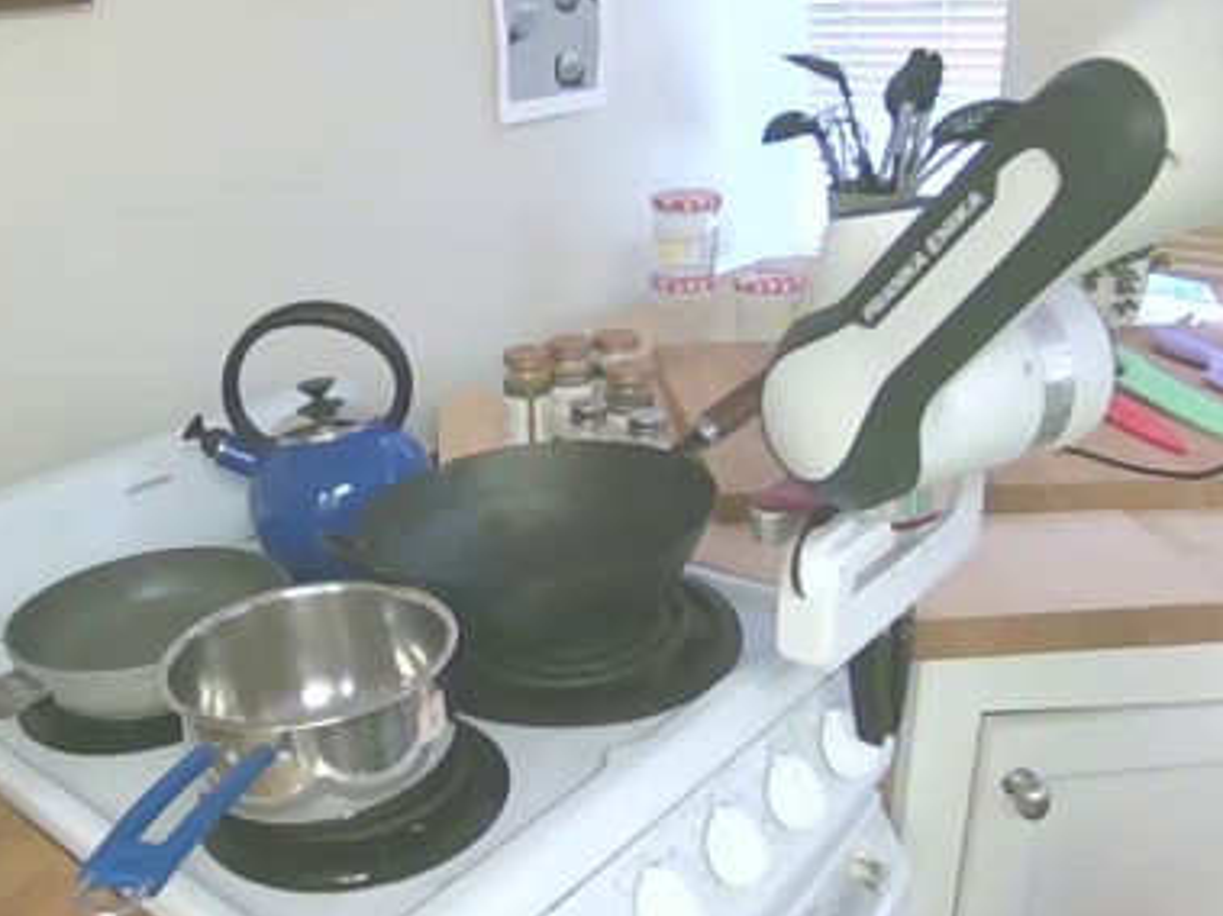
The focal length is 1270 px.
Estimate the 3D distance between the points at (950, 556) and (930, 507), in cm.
10.0
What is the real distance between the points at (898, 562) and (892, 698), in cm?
10.2
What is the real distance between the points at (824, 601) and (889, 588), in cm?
7.3
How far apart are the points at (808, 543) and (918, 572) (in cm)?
11.9
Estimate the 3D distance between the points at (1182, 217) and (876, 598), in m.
0.324
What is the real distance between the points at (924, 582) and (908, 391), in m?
0.271
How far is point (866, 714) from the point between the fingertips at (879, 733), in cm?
2.2
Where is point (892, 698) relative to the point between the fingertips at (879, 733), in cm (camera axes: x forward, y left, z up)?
-2.4, 0.0, 2.7
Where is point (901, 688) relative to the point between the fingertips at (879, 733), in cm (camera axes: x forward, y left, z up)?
-1.6, -0.9, 3.2
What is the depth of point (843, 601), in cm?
72.4
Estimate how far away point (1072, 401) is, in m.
0.618
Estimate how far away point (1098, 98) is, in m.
0.465
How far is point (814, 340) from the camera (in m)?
0.606
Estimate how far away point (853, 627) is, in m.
0.738
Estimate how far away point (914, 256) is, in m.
0.545
